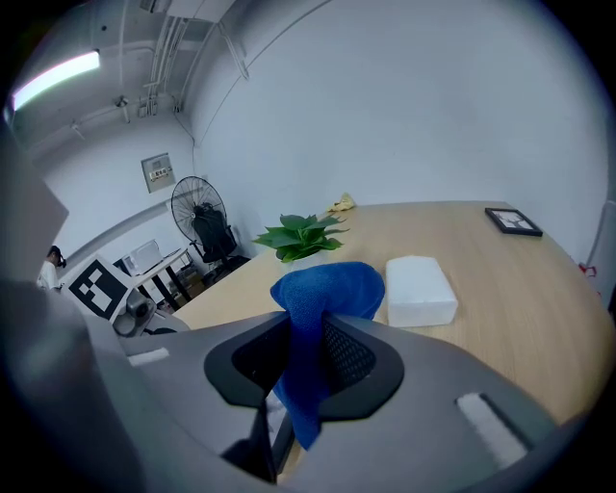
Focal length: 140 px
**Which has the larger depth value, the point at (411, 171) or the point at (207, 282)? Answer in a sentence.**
The farther one is the point at (207, 282).

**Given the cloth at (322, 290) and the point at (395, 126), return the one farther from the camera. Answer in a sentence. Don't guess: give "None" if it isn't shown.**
It's the point at (395, 126).

